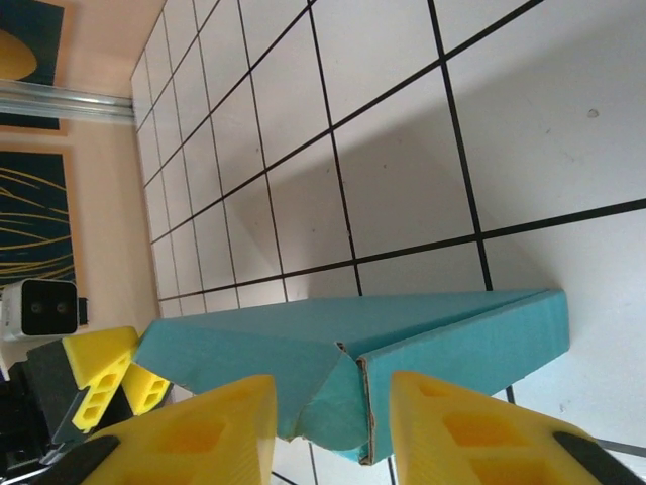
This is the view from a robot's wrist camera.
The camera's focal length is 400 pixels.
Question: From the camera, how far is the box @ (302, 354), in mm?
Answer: 116

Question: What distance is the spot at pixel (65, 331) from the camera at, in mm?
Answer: 297

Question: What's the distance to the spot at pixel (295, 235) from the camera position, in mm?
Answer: 347

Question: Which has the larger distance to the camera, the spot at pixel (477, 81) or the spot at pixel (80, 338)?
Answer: spot at pixel (80, 338)

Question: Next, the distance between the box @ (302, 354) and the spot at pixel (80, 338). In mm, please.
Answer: 185

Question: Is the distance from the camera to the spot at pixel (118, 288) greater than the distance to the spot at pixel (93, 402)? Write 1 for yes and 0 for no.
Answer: 1

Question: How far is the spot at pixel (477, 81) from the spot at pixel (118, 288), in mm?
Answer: 725

